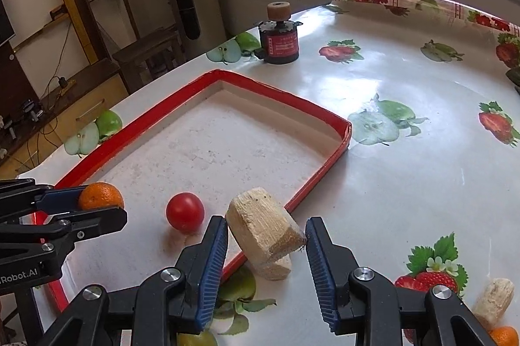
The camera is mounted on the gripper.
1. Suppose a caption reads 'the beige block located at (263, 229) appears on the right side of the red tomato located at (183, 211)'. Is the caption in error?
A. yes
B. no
B
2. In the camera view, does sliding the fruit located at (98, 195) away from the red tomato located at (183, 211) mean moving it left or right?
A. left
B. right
A
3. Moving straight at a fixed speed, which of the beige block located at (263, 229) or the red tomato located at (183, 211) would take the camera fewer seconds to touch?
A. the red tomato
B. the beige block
B
